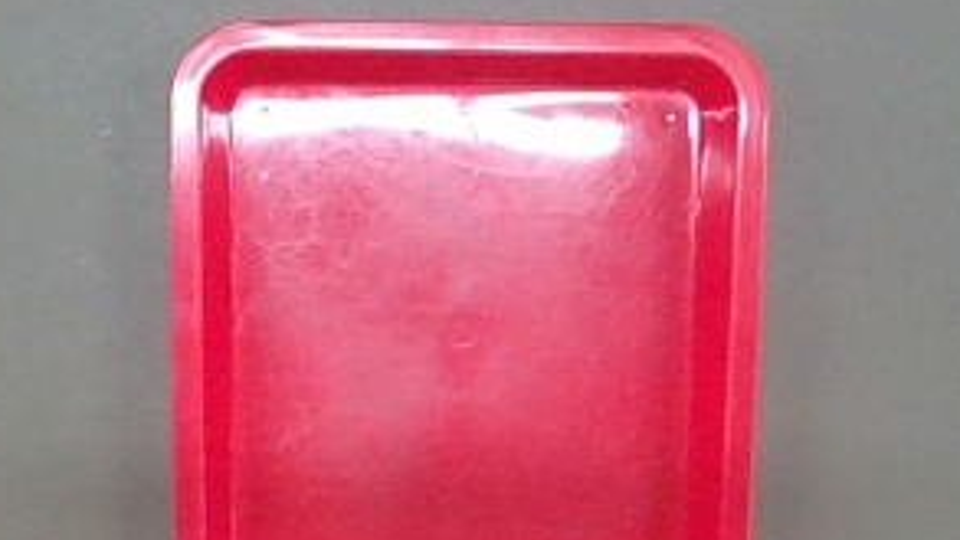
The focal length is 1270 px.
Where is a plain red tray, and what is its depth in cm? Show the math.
Location: (463, 270)
Edge pixels: (178, 386), (751, 386)
Span in the image = 751 - 178 = 573 px
Real span ≈ 26.0 cm
Distance from the camera = focal length * real span / span in the image = 1270 * 26.0 / 573 = 57.6 cm
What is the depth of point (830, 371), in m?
0.602
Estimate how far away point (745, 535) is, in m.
0.588
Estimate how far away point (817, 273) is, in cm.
59.6
